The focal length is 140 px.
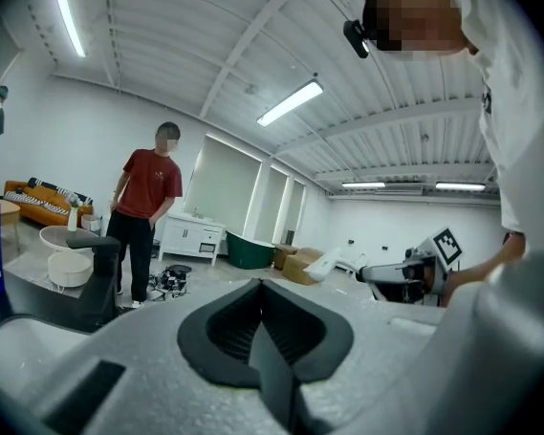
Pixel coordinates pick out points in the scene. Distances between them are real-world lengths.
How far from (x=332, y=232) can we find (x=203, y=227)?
440.4 cm

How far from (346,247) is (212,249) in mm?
4263

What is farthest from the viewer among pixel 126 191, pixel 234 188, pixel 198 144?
pixel 234 188

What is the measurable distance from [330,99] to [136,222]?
2720mm

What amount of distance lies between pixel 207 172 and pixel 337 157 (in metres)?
3.041

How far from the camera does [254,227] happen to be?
366.2 cm

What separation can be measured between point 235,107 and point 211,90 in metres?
0.653

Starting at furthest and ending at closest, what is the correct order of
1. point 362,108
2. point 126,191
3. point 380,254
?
point 380,254 → point 362,108 → point 126,191

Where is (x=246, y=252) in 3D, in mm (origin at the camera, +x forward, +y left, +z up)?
(2749, 498, -695)

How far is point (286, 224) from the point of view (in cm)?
445.3

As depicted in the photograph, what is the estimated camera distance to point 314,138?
2.566 meters

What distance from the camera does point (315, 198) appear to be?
191.25 inches

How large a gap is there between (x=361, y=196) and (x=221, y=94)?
469.1cm

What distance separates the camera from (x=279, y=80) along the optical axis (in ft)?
4.939

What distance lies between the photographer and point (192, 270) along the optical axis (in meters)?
2.069

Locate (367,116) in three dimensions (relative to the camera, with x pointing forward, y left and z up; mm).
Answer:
(1729, -1512, 1537)

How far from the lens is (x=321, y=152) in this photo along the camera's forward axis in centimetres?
318.6

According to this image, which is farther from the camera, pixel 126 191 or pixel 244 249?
pixel 244 249

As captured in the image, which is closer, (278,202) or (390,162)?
(390,162)

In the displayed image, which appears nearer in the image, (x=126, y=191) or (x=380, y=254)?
(x=126, y=191)

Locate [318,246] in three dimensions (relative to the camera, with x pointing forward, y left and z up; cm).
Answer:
(515.4, -171.2, -105.3)

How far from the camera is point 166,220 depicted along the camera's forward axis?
195.7 cm

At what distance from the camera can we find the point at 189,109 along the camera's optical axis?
2099mm
